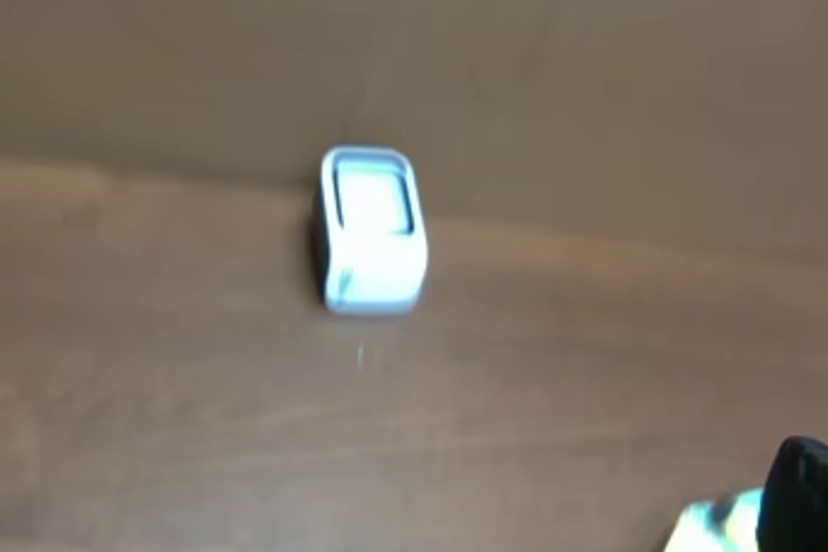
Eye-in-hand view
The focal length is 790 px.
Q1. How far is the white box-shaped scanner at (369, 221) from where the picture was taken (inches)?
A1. It's about 26.3 inches away.

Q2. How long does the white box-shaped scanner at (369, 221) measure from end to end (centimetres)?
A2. I make the white box-shaped scanner at (369, 221) about 14.4 centimetres.

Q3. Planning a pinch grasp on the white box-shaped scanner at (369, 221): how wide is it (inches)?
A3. 3.7 inches or so.

